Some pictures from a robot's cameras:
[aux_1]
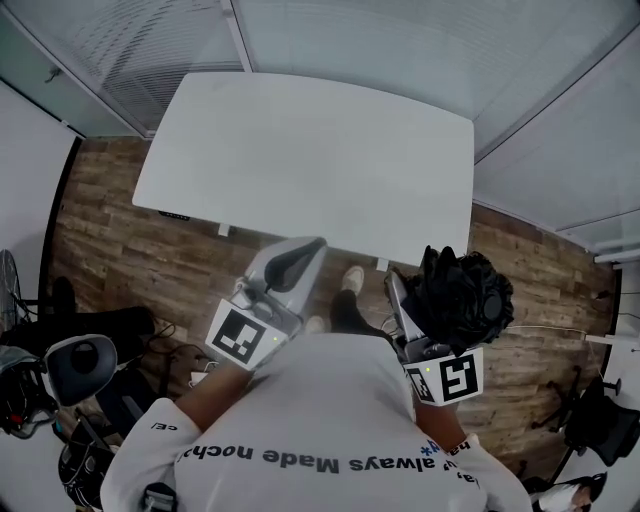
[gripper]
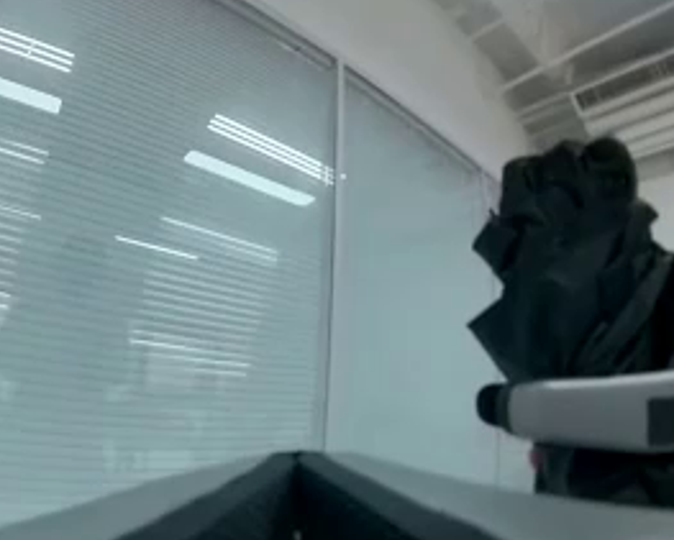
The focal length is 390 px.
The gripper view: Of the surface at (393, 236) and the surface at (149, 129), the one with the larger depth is the surface at (393, 236).
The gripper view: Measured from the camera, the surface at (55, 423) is sixty-eight centimetres away.
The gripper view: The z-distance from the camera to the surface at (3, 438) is fifty-nine centimetres.
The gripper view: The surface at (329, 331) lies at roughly one hundred thirty-three centimetres from the camera.
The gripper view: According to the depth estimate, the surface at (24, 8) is seventy-four centimetres from the camera.
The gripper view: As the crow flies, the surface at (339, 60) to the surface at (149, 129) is one hundred nine centimetres.
